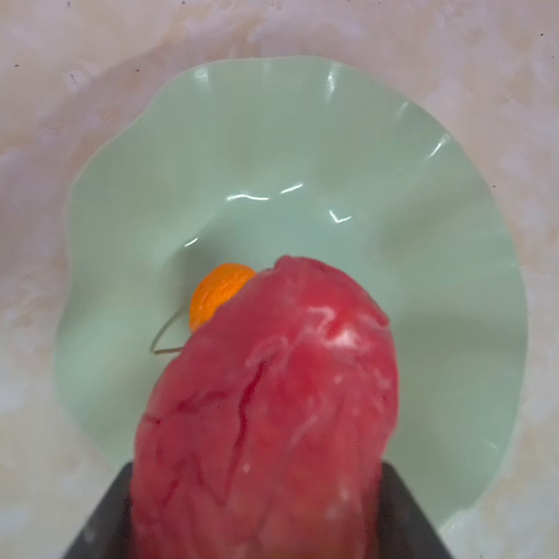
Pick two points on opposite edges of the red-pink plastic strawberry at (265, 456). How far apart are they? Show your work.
True span ≈ 4.1 cm
Edges: (135, 444), (381, 468)
Span in the image = √((381 − 135)² + (468 − 444)²) = 247 px
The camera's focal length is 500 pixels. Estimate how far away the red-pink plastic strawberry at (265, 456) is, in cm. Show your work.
Depth = focal length × true span / span in the image = 500 × 4.1 / 247 = 8.3 cm
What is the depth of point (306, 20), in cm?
34.6
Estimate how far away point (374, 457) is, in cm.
8.5
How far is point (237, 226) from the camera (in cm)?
28.9
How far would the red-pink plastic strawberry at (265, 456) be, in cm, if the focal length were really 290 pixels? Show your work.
Depth = focal length × true span / span in the image = 290 × 4.1 / 247 = 4.8 cm
